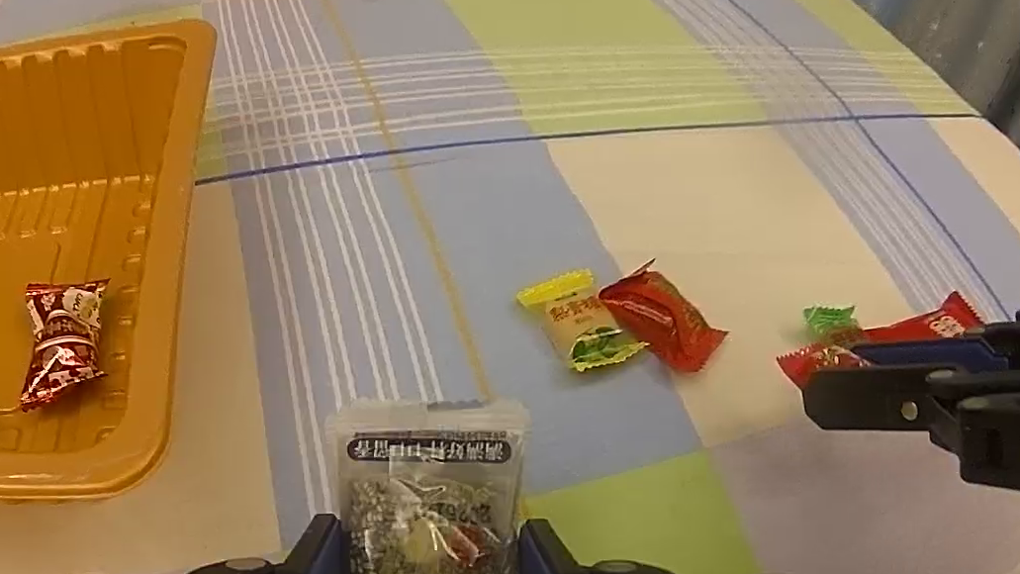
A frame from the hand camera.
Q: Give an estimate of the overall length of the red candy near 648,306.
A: Approx. 4.5 centimeters.
